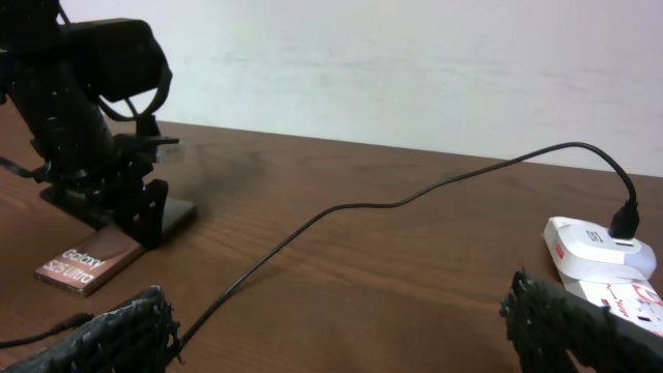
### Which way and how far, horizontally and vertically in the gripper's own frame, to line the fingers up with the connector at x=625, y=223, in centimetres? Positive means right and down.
25.6, 7.9

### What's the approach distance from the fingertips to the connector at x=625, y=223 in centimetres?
17.9

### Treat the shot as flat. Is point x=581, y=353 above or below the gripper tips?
below

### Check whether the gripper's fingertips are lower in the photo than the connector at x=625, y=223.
yes

